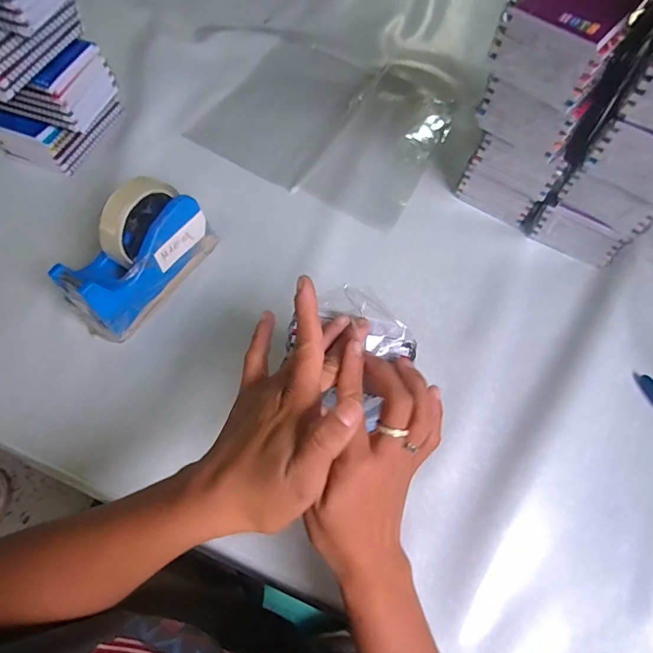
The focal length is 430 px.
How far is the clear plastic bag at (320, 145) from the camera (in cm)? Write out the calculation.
Edge pixels: (218, 102), (417, 185)
Physical size ≈ 30.5 cm
Size in pixels = √((417 - 218)² + (185 - 102)²) = 216 px
Depth = focal length × physical size / size in pixels = 430 × 30.5 / 216 = 60.7 cm
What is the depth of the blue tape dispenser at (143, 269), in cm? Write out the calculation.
Edge pixels: (188, 195), (76, 313)
Physical size ≈ 16.6 cm
Size in pixels = √((188 - 76)² + (313 - 195)²) = 163 px
Depth = focal length × physical size / size in pixels = 430 × 16.6 / 163 = 43.8 cm
